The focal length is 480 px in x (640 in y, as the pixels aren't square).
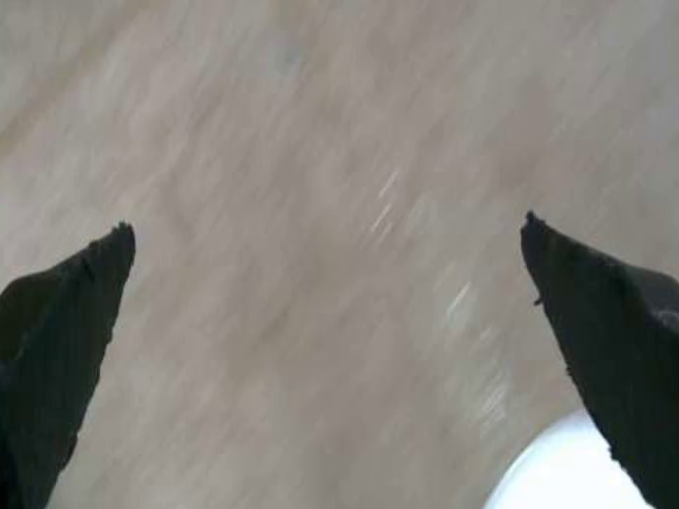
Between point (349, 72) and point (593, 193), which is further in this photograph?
point (349, 72)

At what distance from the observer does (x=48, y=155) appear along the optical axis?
627 mm

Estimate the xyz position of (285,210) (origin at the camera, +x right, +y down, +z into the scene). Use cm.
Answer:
(-5.7, -3.4, 49.1)

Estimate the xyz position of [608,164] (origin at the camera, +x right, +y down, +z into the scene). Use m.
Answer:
(0.213, -0.054, 0.403)

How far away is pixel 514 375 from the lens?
398mm

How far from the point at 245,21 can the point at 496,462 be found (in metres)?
0.43

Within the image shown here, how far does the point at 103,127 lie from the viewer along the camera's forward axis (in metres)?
0.60

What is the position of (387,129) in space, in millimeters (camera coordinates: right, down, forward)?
(45, -91, 469)

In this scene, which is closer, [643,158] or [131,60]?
[643,158]

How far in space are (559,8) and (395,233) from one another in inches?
8.06

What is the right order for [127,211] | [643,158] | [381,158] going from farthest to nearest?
[127,211] → [381,158] → [643,158]

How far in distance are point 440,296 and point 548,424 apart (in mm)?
110

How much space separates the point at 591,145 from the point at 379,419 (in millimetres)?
245

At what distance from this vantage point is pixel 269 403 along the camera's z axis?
461 millimetres

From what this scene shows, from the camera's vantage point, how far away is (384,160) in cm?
46.5

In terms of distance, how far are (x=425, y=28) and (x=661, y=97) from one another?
0.651 ft

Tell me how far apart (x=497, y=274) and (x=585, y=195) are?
3.21 inches

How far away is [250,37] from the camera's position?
1.781 ft

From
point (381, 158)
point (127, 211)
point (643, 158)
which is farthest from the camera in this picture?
point (127, 211)

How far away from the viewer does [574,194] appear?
16.04 inches

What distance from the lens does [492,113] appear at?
44.0 centimetres

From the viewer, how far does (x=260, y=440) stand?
458 millimetres

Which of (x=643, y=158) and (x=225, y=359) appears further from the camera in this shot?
(x=225, y=359)
